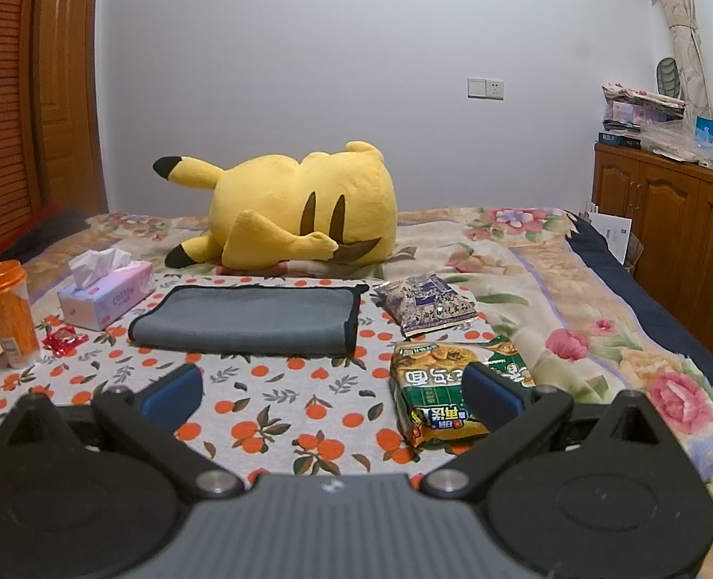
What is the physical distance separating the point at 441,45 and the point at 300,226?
1.300m

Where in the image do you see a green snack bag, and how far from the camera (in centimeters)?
(444, 393), 33.8 centimeters

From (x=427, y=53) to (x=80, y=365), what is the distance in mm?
1707

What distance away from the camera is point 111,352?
441mm

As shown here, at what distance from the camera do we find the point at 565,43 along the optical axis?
4.557 ft

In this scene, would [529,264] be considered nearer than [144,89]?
Yes

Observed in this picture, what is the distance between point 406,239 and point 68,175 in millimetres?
1680

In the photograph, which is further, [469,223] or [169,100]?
[169,100]

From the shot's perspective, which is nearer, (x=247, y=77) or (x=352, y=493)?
(x=352, y=493)

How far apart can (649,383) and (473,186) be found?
1.460 metres

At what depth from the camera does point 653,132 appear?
1.135m

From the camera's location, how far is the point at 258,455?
1.027 feet

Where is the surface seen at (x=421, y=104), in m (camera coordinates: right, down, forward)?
(0.295, -0.811, 1.588)

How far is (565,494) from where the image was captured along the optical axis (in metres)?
0.050

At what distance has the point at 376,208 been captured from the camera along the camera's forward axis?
70.9 cm

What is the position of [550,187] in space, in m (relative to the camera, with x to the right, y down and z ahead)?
(0.939, -0.479, 1.688)

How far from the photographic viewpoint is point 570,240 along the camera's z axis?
875mm

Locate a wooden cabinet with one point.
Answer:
(677, 233)

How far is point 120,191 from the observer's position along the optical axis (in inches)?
71.78
